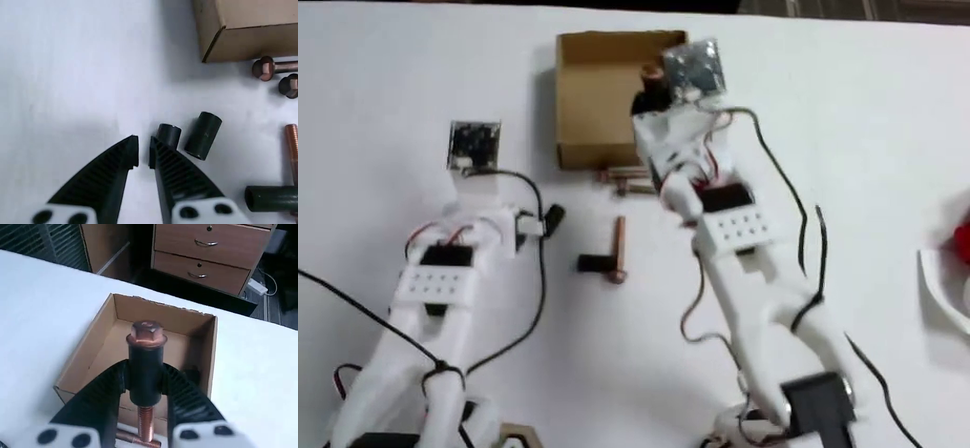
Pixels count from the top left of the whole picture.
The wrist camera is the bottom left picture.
The camera depth at the cardboard box @ [93, 350] is 10.5 inches.
From the lens, pixel [133, 239] is about 45.6 inches away.
Measured in 3D, the distance from pixel [55, 290] to the cardboard box @ [93, 350] is 6.1 inches.
Pixel [109, 267] is at a depth of 41.5 inches.
In this image, the depth of pixel [282, 308] is roughly 42.2 inches.
In camera coordinates, pixel [183, 310] has a depth of 10.7 inches.
Of pixel [175, 380] and pixel [55, 290], the one farther from the camera is pixel [55, 290].
